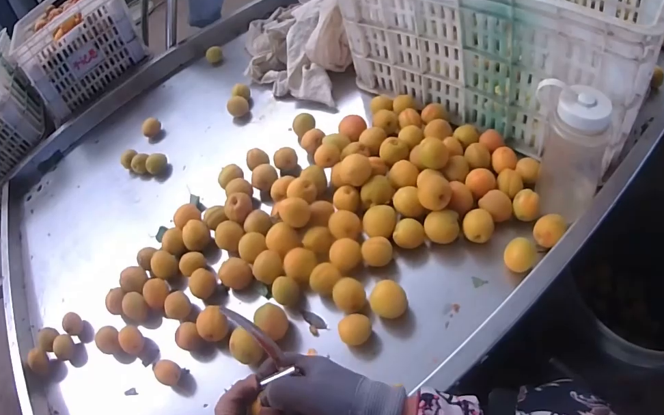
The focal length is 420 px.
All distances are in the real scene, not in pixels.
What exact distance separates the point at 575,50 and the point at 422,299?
1.195ft

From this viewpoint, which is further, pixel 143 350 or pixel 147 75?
pixel 147 75

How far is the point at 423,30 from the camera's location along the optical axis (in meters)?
0.579

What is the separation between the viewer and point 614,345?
41.6 centimetres

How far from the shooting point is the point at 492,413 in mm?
272

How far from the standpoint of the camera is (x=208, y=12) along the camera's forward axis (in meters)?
1.054

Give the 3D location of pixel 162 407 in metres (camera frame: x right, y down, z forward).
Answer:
(-0.237, 0.266, 0.487)

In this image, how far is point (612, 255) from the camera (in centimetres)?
64.6

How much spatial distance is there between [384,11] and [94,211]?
664 mm

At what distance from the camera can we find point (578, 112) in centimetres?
39.0

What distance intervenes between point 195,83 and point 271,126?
1.025 feet

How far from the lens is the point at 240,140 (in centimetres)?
77.7

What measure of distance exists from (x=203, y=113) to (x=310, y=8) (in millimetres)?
318

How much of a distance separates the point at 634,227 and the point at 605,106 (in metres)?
0.354

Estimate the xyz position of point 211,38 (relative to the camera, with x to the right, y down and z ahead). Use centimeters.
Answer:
(-32.3, -43.0, 99.1)

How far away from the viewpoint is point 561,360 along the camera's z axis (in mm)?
584

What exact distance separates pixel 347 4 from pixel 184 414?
2.164ft

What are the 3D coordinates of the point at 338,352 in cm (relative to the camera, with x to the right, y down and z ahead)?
(0.5, 17.6, 49.0)

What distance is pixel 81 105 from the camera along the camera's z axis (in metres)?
0.980
